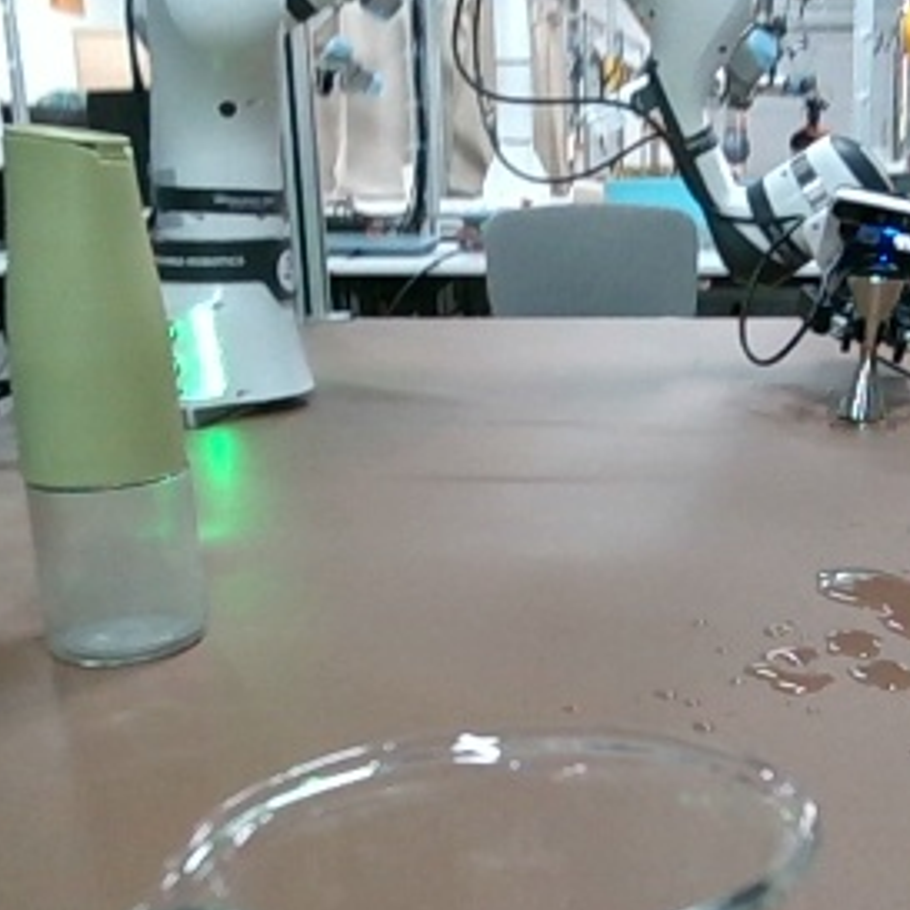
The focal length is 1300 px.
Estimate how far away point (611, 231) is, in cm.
265.0
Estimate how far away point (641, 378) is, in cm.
129.5
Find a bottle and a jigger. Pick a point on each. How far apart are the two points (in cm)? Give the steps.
Bottle: at (101, 455), depth ≈ 55.5 cm
Jigger: at (875, 288), depth ≈ 108.5 cm
Difference across the image ≈ 45.5 cm
Depth difference = 108.5 − 55.5 = 53.0 cm
Distance = √(difference across the image² + depth difference²) = √(45.5² + 53.0²) = 69.9 cm
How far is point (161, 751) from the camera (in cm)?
50.2
